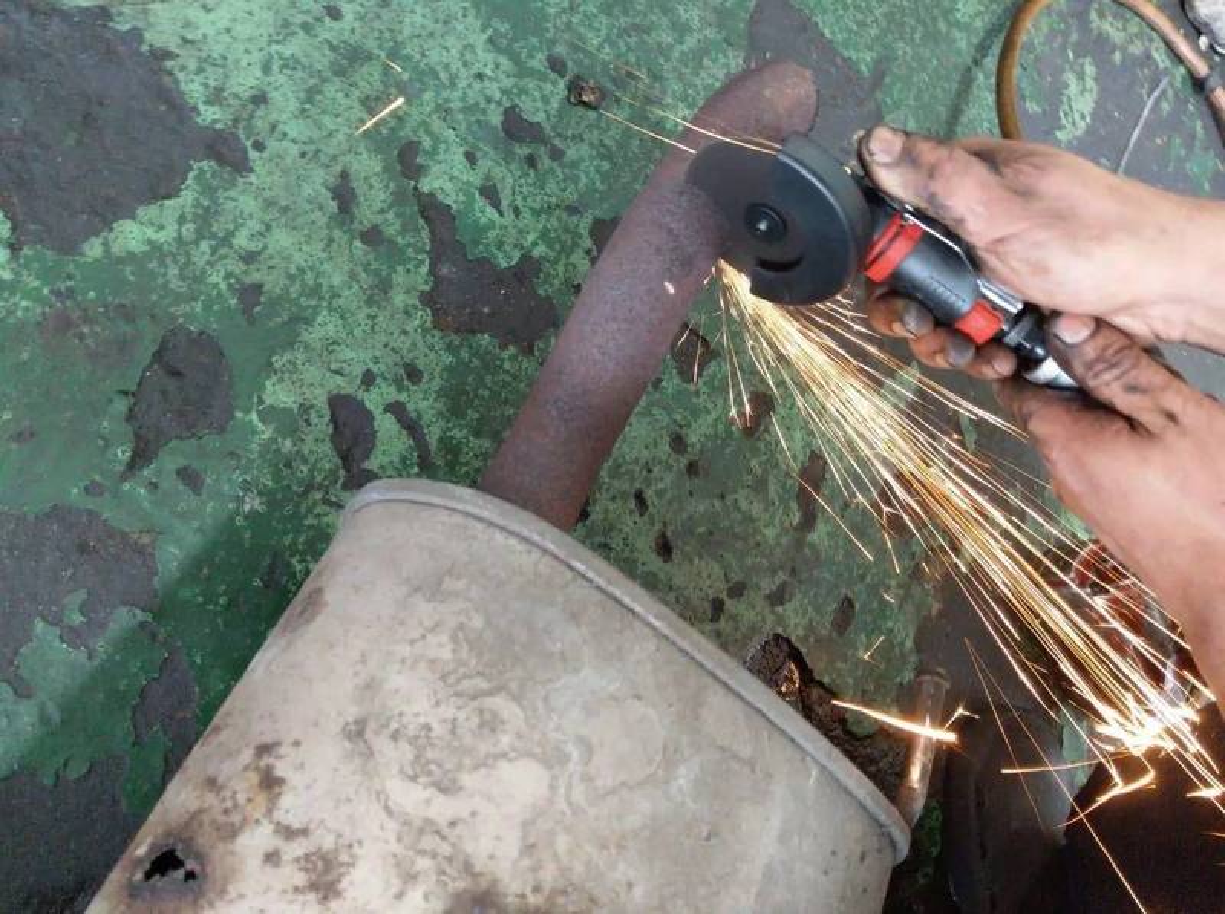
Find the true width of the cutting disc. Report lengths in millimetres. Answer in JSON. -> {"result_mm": 80}
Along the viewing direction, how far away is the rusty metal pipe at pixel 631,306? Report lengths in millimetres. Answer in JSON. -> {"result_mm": 667}
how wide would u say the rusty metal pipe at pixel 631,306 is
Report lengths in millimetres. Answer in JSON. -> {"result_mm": 44}
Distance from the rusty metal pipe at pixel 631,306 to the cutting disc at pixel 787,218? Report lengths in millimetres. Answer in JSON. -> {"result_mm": 75}
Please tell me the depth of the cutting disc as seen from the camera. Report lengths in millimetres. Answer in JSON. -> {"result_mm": 656}
